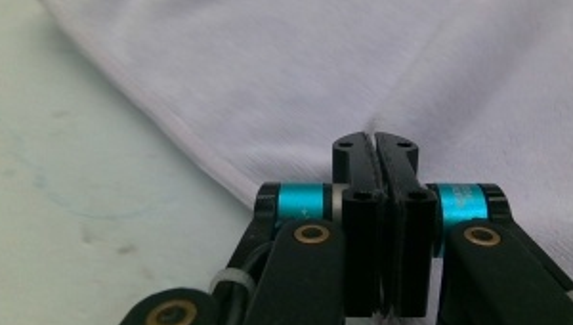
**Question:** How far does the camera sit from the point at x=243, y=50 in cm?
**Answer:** 16.7 cm.

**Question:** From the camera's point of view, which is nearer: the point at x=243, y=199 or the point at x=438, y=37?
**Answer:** The point at x=243, y=199.

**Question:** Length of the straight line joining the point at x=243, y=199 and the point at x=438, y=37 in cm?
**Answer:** 9.3 cm.

